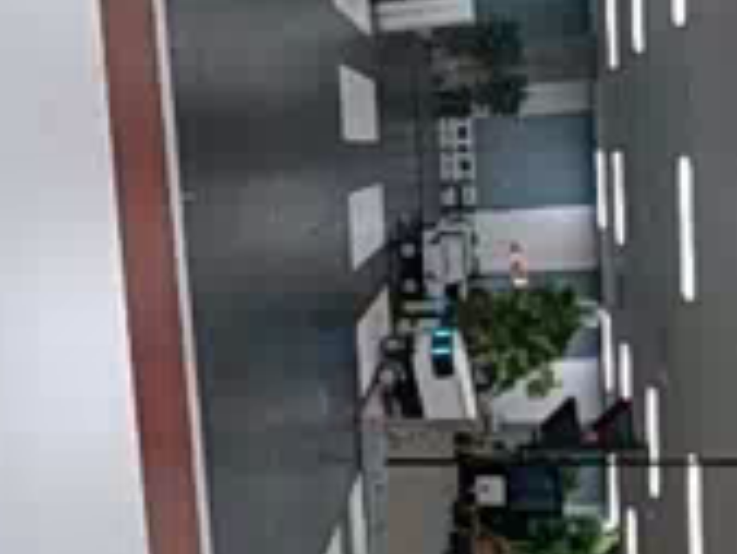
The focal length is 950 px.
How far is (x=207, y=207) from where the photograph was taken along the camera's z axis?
142.76 inches

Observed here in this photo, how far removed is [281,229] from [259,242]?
0.46 meters

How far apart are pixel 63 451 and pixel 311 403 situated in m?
4.79

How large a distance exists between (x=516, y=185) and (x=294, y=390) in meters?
7.29

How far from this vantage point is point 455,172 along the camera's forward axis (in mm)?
11682

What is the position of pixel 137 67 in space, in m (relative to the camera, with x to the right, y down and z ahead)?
(-0.738, -0.666, 2.937)

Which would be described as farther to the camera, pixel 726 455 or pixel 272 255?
pixel 726 455

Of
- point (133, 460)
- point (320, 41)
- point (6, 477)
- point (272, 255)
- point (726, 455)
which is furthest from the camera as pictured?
point (726, 455)

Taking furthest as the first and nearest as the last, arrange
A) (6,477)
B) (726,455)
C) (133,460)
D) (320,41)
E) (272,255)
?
(726,455) → (320,41) → (272,255) → (133,460) → (6,477)

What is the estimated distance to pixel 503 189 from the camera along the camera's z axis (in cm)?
1167.8

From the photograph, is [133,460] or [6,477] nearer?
[6,477]

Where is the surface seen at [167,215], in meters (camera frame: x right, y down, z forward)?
(-0.688, -0.209, 3.172)

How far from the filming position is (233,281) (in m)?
3.94

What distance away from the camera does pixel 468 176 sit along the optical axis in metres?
11.71

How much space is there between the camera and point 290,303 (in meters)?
4.86

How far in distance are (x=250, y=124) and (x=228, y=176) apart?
0.48 meters

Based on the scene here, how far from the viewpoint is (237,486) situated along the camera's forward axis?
152.08 inches

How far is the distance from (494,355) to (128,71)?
6590 mm

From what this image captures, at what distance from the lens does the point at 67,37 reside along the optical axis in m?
0.56

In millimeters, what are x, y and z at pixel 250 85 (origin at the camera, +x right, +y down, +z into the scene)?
(-552, -886, 4318)

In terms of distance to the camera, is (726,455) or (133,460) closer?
(133,460)

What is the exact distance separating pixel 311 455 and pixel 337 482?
771 mm

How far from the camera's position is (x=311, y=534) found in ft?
16.72
